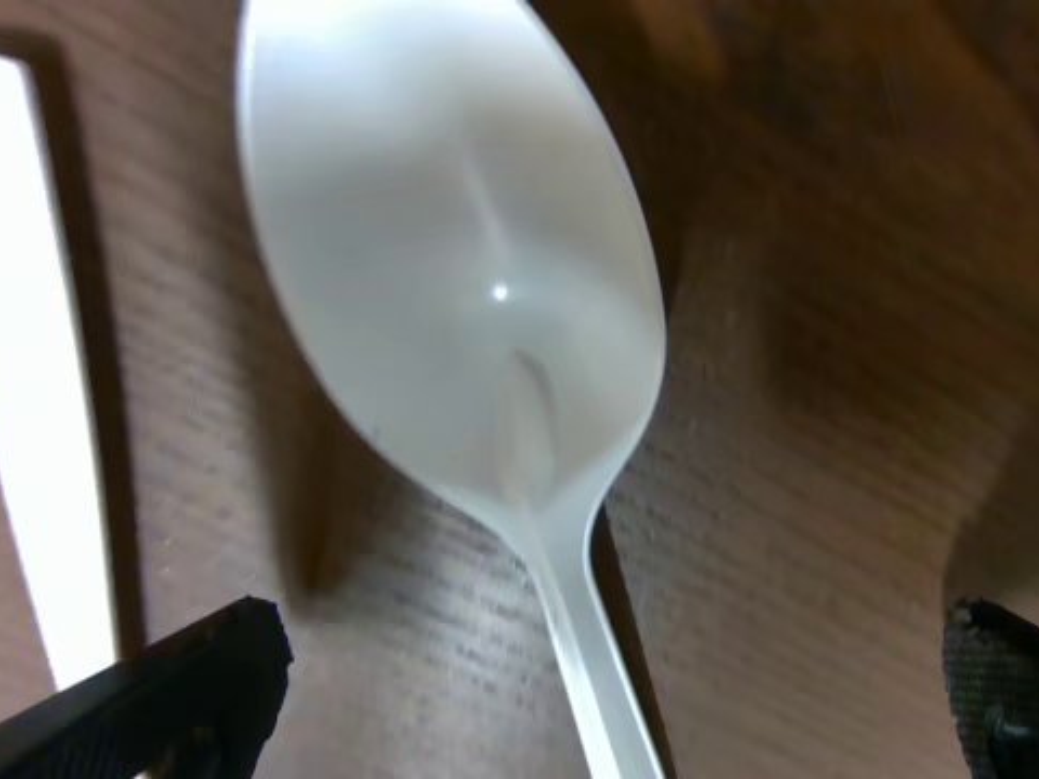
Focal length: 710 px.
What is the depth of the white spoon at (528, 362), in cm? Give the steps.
Physical size ~ 3.8 cm
Opposite edges: (351, 422), (664, 318)
Size in the image = sqrt((664 - 351)**2 + (422 - 318)**2) = 330 px
Distance = focal length * physical size / size in the image = 710 * 3.8 / 330 = 8.2 cm
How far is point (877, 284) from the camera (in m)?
0.08
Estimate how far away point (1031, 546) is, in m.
0.10
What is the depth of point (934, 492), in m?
0.09
